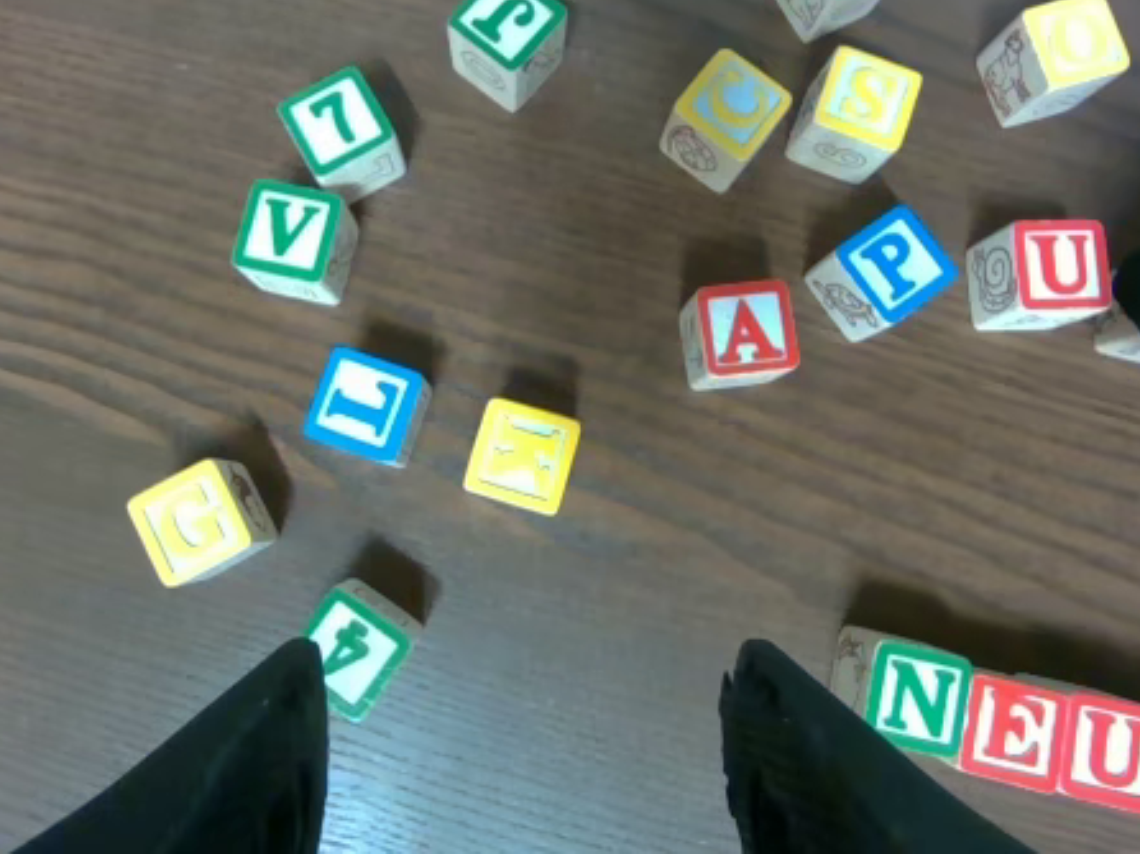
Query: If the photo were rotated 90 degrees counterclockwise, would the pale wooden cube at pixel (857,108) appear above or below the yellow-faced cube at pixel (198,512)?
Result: Above
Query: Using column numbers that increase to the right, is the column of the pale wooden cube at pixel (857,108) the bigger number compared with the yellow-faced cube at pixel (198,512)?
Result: Yes
